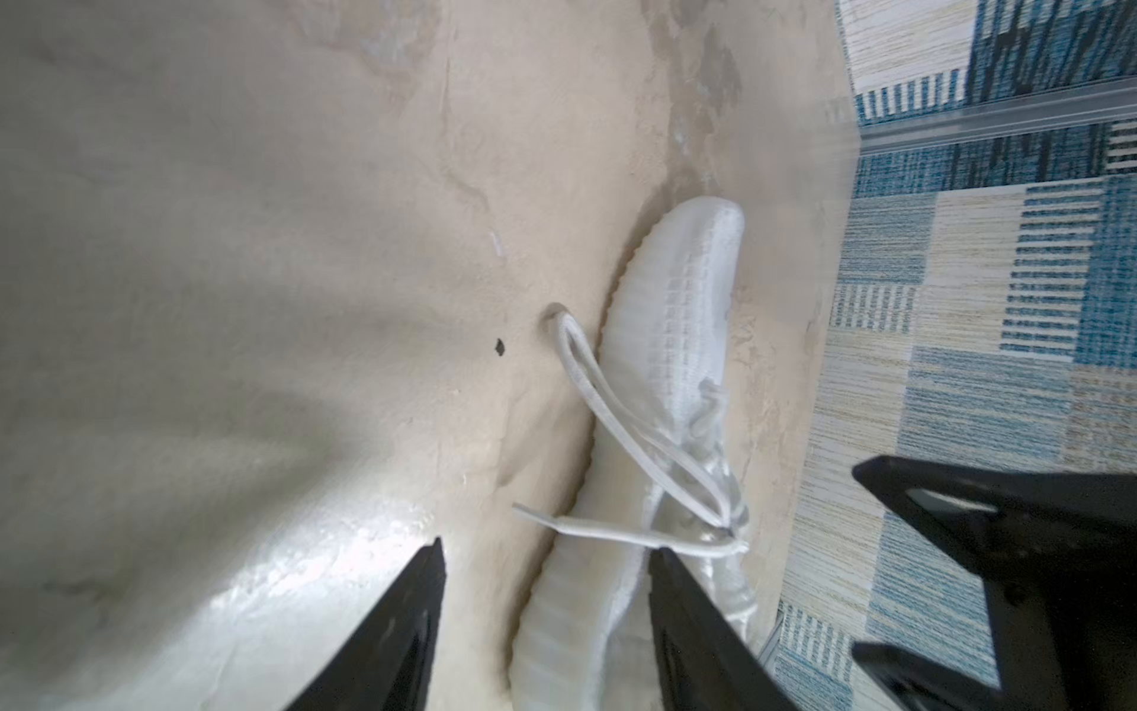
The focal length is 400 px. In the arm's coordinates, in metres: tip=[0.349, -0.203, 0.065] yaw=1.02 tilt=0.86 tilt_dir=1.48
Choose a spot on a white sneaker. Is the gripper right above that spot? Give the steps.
White sneaker: pixel (653, 393)
Spot straight below the gripper: (429, 499)
Error right in the picture ≈ 0.085 m
Error up in the picture ≈ 0.023 m
Picture right, in the arm's axes = (cos(yaw), sin(yaw)) = (cos(1.02), sin(1.02)) = (0.523, 0.852)
Picture up, in the arm's axes = (-sin(yaw), cos(yaw)) = (-0.852, 0.523)
Move = error right × picture right + error up × picture up = 0.085 × (0.523, 0.852) + 0.023 × (-0.852, 0.523) = (0.025, 0.084) m
Goal = tip + move = (0.349, -0.203) + (0.025, 0.084) = (0.374, -0.119) m
Distance to move = √(0.025² + 0.084²) = 0.088 m
Lined up (within 0.02 m)? 0.088 ≥ 0.02, so no
